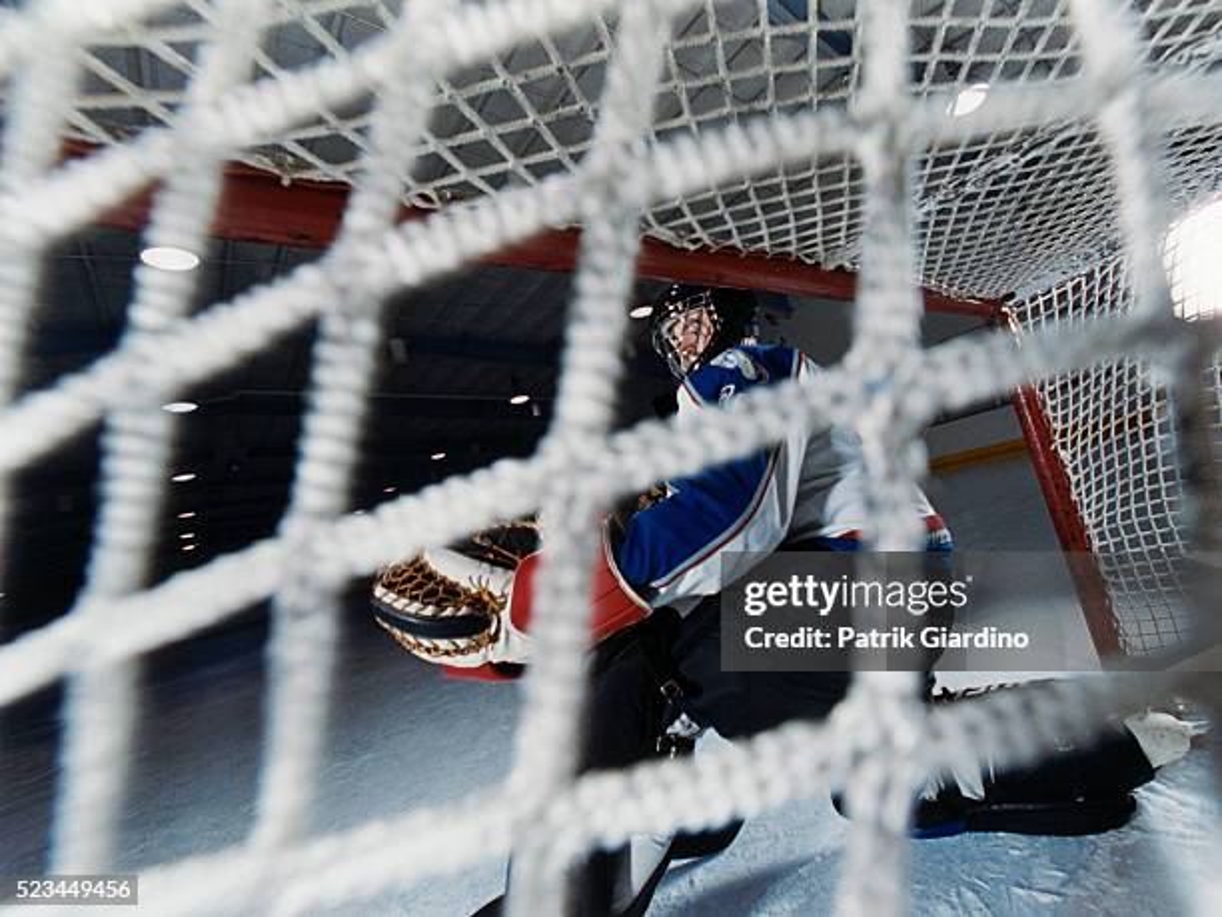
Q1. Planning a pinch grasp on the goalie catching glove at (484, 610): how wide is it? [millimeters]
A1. 189 mm

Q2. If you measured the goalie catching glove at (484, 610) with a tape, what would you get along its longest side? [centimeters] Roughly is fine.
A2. 44 cm

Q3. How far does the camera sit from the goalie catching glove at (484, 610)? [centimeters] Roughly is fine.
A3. 126 cm

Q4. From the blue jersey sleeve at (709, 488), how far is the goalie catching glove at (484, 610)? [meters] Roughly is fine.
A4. 0.41 m

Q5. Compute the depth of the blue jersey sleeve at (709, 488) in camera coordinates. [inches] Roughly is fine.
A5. 47 in

